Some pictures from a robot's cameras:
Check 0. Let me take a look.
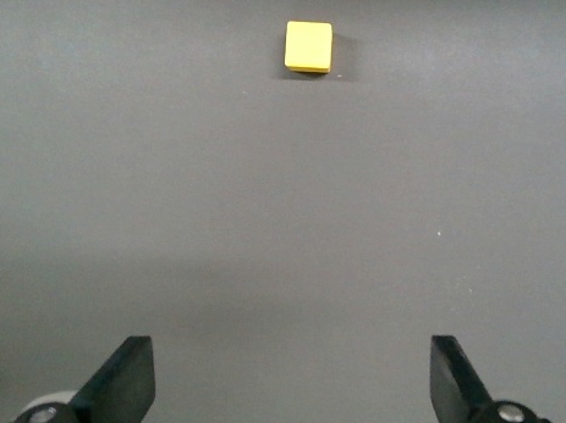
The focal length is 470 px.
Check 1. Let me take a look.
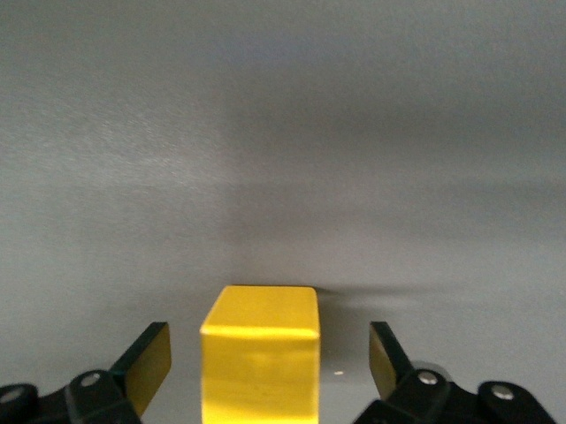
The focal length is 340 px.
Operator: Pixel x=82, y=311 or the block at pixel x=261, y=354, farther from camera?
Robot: It would be pixel x=82, y=311.
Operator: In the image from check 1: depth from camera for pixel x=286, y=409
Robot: Depth: 14.0cm.
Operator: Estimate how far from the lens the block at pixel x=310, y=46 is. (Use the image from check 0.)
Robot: About 51.7cm from the camera.
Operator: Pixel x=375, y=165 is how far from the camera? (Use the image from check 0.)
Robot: Roughly 58.2cm from the viewpoint.
